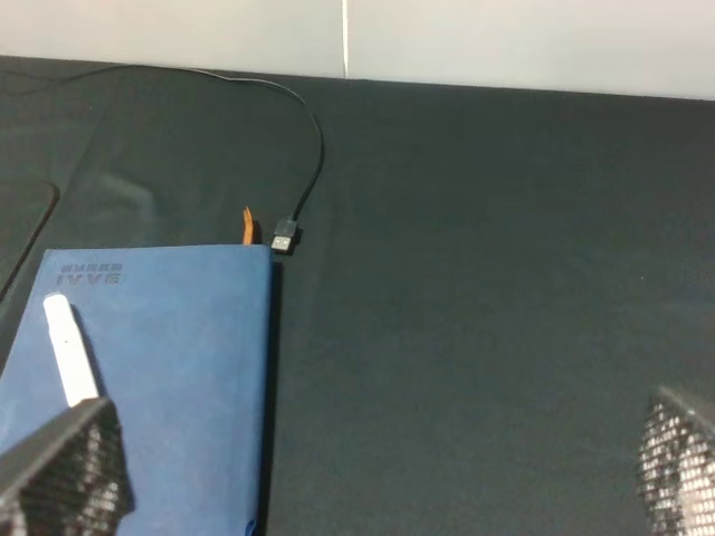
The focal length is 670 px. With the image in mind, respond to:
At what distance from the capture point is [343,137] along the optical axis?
564mm

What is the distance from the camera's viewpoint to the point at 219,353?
1.281 feet

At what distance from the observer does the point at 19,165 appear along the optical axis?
54.7 cm

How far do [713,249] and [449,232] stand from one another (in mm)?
181

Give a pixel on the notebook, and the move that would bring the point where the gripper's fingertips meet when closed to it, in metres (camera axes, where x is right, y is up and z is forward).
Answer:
[179, 367], offset (-0.104, -0.024, 0.264)

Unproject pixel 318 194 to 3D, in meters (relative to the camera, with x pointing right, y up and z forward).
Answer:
(-0.027, 0.060, 0.514)

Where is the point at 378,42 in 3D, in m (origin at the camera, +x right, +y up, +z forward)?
(0.021, 0.208, 0.613)

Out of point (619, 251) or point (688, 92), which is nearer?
point (619, 251)

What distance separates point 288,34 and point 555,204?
0.292m

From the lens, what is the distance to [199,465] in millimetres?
345

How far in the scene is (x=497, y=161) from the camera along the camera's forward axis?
1.776ft

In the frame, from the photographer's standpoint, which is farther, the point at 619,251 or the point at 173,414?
the point at 619,251

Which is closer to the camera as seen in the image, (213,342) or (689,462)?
(689,462)

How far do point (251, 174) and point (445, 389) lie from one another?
0.790ft

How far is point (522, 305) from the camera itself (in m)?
0.439

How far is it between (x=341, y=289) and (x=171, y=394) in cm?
13.1

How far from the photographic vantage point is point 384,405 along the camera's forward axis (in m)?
0.388

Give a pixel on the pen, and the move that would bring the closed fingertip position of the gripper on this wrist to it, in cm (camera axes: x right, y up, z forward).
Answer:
[69,345], offset (-17.0, -1.2, 27.4)

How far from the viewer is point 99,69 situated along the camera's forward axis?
641mm
